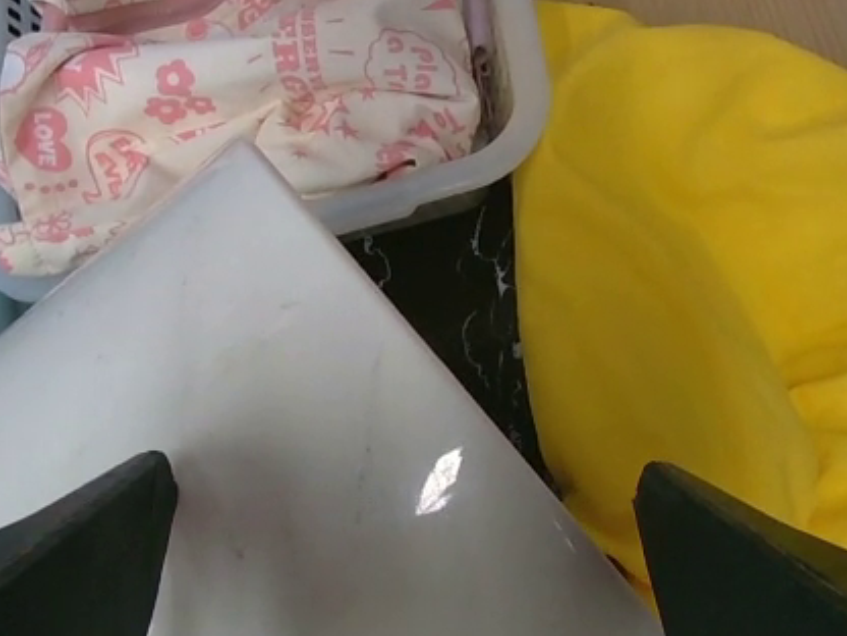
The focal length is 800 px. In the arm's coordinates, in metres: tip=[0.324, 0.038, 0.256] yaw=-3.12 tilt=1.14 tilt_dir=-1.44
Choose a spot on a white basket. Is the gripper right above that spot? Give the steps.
White basket: at (436, 192)
Where the gripper would land: (405, 479)
Gap right in the image ≈ -0.022 m (measured parallel to the ground, though from here the point appears right of the landing spot)
Gap up in the image ≈ 0.131 m
Image right, in the arm's axes = (cos(yaw), sin(yaw)) = (cos(-3.12), sin(-3.12)) = (-1.000, -0.022)
Image up, in the arm's axes = (-sin(yaw), cos(yaw)) = (0.022, -1.000)
Move = gap right * image right + gap up * image up = -0.022 * (-1.000, -0.022) + 0.131 * (0.022, -1.000) = (0.025, -0.131) m
New position = tip + move = (0.324, 0.038) + (0.025, -0.131) = (0.349, -0.093) m
Length of the move = sqrt(0.025^2 + (-0.131)^2) = 0.133 m
Lined up (within 0.02 m)? 0.133 >= 0.02, so no
